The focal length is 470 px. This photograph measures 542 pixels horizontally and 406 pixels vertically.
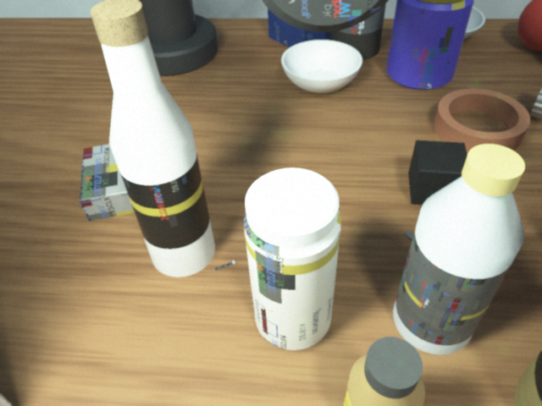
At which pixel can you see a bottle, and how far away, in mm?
(387,375), 250 mm

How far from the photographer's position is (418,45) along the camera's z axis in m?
0.570

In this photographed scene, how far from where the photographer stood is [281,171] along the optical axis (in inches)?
11.95

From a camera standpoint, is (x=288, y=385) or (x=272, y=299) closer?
(x=272, y=299)

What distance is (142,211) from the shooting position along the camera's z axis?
1.198 ft

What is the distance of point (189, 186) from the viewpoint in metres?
0.359

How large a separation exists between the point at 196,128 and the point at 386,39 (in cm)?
34.1

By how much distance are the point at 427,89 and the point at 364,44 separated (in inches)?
4.48

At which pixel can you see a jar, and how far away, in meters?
(292,255), 0.279 meters

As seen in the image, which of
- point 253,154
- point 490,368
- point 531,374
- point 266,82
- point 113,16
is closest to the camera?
point 113,16

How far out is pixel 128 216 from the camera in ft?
1.565

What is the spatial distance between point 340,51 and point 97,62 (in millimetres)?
358

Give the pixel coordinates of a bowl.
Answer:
(321, 65)

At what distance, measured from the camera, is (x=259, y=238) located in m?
0.286

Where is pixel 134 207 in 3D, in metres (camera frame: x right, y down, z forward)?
(-0.109, 0.004, 0.372)

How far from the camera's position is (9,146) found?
0.566 metres

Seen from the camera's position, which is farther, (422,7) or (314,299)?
(422,7)

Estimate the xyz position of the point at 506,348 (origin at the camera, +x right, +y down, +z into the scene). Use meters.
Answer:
(0.183, 0.113, 0.364)

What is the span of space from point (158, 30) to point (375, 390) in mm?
557

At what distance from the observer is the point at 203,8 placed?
97.1cm
